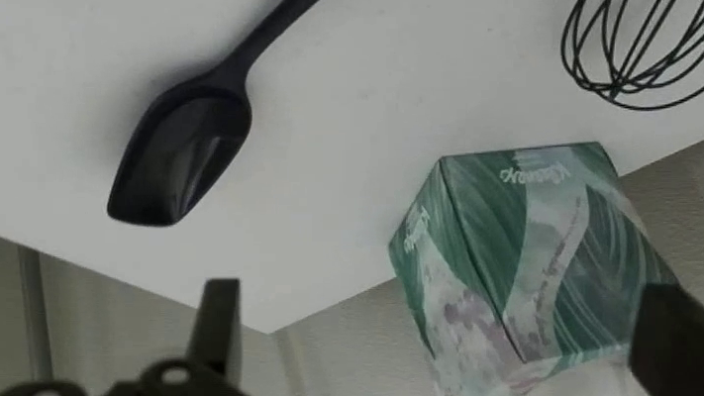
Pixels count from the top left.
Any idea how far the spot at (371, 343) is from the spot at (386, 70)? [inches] 19 inches
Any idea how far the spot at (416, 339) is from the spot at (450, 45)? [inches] 18 inches
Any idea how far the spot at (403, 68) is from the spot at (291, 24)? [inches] 3 inches
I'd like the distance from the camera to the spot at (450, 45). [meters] 0.34 meters
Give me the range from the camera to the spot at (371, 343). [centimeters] 77 centimeters
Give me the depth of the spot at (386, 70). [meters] 0.35 meters
